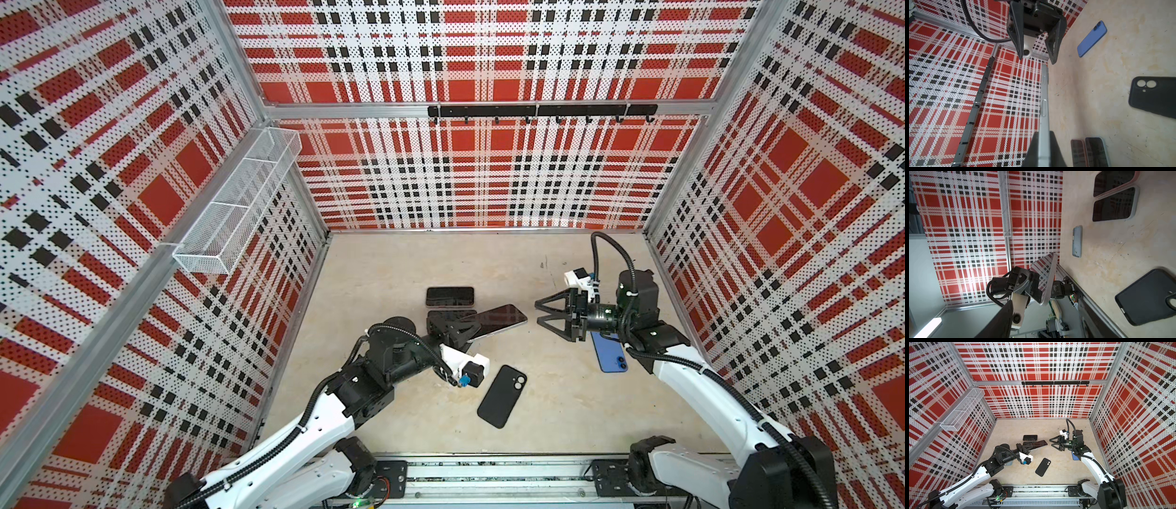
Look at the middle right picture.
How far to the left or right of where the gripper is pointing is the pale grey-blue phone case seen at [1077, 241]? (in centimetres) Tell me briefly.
18.0 centimeters to the right or so.
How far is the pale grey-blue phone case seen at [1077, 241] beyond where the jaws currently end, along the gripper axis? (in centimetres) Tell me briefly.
About 40.1 centimeters.
